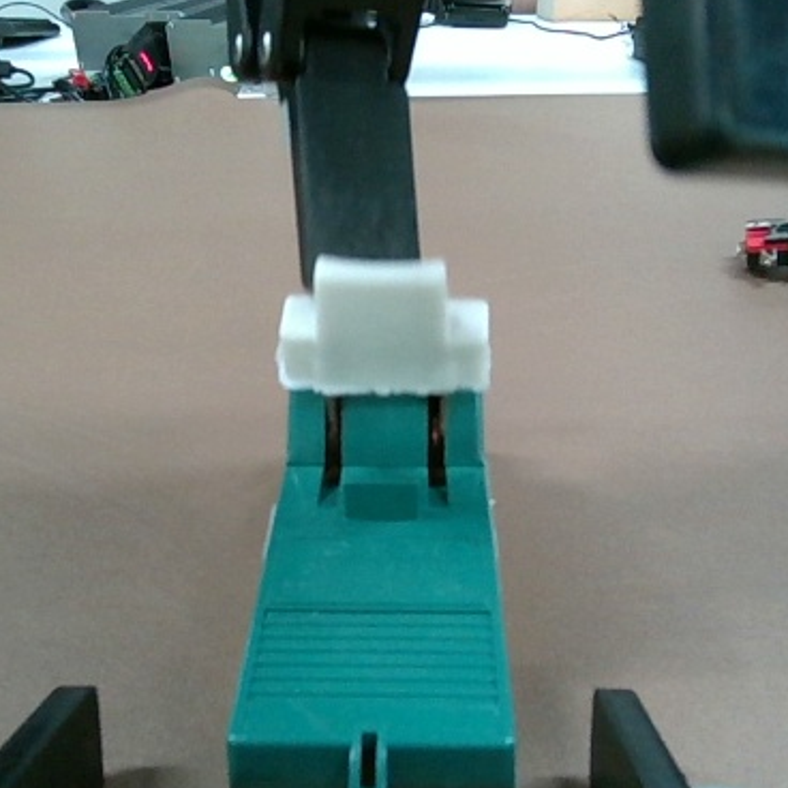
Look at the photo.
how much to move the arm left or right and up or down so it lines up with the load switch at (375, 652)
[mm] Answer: Right by 6 mm; up by 28 mm
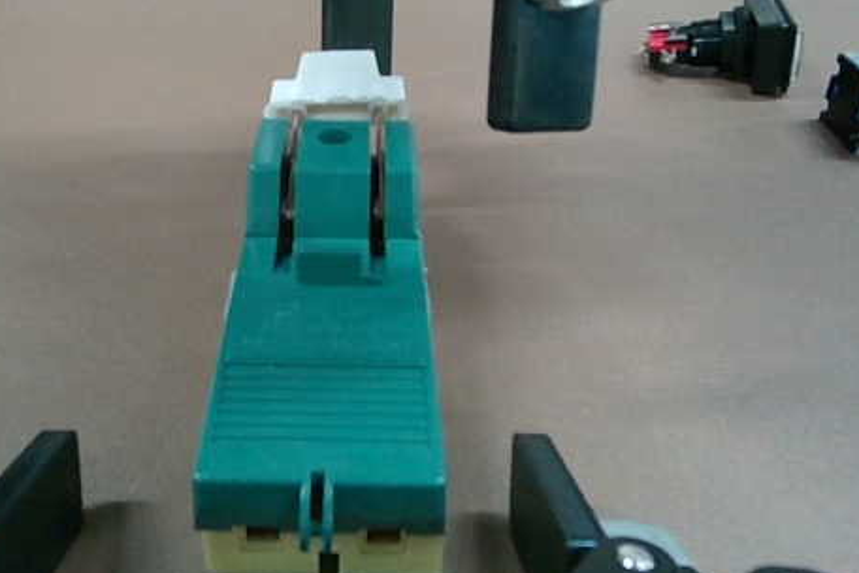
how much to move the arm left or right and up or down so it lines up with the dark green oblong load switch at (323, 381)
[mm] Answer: Right by 7 mm; up by 30 mm
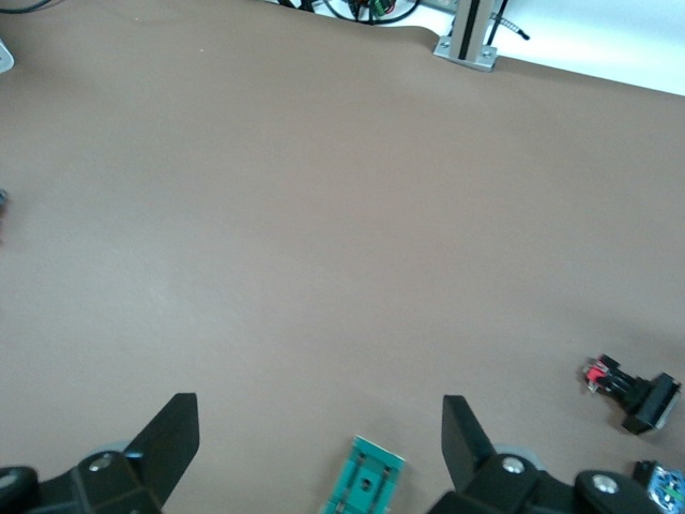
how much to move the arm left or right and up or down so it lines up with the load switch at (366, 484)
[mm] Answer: Right by 26 mm; down by 119 mm
